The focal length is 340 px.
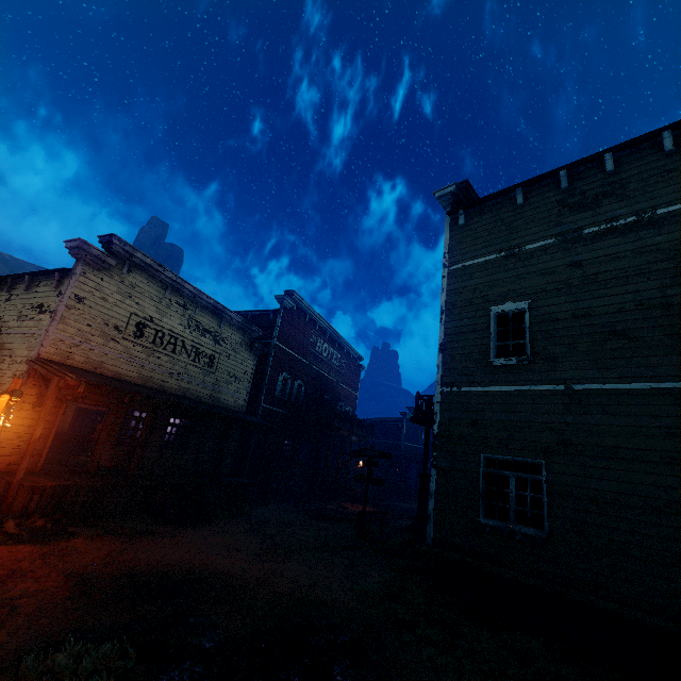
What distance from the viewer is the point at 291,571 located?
8250 mm

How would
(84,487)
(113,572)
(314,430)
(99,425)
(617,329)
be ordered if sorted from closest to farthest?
(113,572) → (617,329) → (84,487) → (99,425) → (314,430)

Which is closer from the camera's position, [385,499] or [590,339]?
[590,339]

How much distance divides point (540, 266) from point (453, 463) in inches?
225

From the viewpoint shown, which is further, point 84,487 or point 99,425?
point 99,425

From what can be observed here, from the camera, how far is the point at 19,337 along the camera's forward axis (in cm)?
1093

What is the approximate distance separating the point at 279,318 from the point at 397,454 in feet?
60.8

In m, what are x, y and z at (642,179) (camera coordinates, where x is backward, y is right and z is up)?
(-8.16, 7.23, 3.87)

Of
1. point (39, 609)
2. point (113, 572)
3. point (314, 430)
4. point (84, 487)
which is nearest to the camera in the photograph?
point (39, 609)

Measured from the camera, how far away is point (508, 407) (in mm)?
8469

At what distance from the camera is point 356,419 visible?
86.8 feet

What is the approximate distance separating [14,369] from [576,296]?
1588 cm

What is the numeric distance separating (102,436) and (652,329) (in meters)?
16.0

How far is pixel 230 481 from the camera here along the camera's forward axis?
50.3ft

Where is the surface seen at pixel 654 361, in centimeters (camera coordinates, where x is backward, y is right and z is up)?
(-690, 637, -42)

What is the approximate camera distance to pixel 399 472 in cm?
3428

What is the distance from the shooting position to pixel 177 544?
8977 mm

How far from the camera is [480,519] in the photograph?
26.1 ft

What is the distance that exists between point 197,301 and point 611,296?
1500 cm

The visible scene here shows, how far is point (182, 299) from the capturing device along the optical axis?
14992mm

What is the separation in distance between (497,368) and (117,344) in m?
12.7

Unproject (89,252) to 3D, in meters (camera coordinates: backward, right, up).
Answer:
(-11.27, -8.30, 2.91)

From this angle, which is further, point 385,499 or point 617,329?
point 385,499
